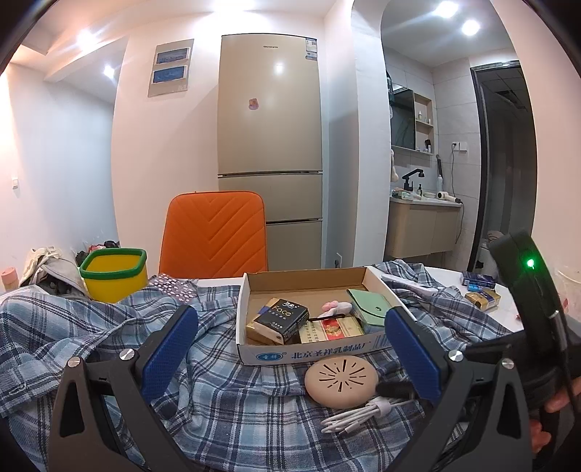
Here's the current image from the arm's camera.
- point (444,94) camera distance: 58 inches.
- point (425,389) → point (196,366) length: 10 inches.
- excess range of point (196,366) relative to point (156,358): 6 inches.
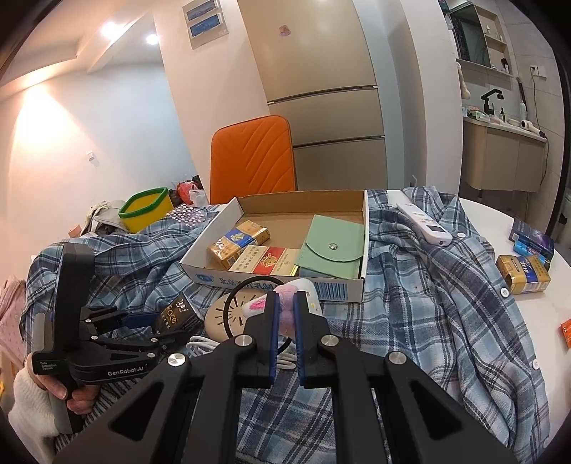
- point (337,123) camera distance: 35 inches.
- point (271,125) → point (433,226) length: 20 inches.
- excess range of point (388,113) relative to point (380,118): 15 inches.
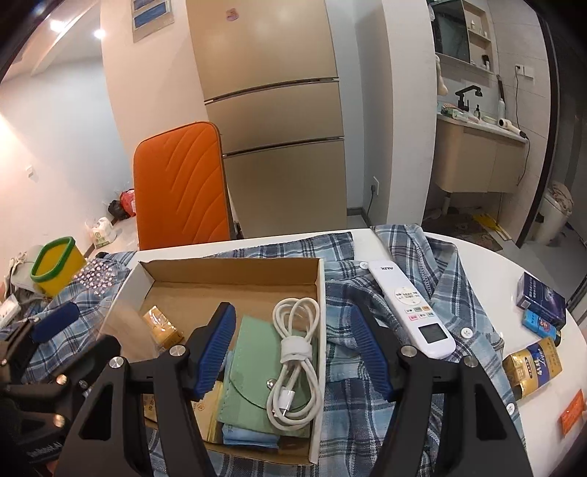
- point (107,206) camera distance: 89 inches.
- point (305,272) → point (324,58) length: 32 inches.
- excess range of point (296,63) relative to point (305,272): 15 inches.
